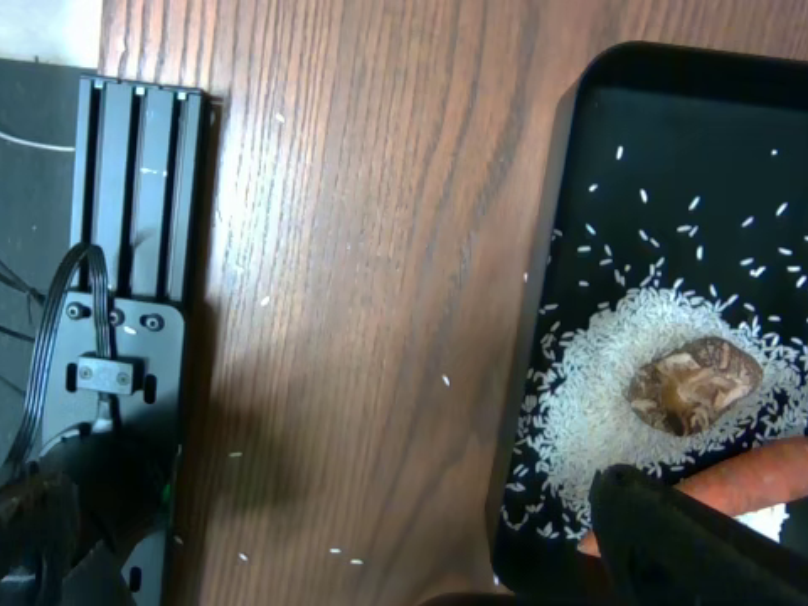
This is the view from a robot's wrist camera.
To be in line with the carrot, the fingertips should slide 23.1 cm to the right.
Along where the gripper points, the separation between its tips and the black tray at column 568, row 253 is 19.7 cm.
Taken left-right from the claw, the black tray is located 12.1 cm to the right.
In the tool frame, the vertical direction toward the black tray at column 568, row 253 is down.
